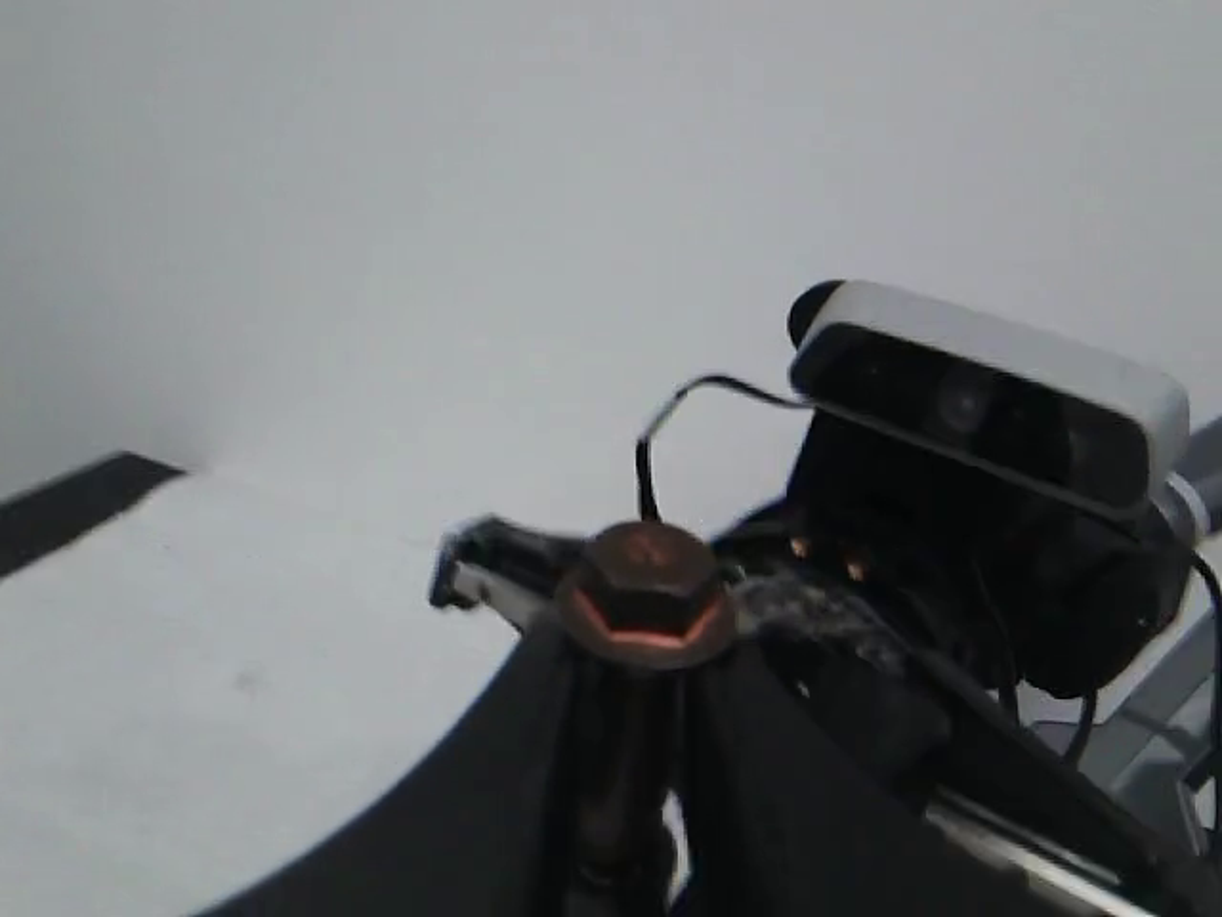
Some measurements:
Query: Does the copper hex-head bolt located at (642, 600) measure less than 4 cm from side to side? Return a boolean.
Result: true
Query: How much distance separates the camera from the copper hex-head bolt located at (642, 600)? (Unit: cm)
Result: Roughly 10.1 cm from the viewpoint.
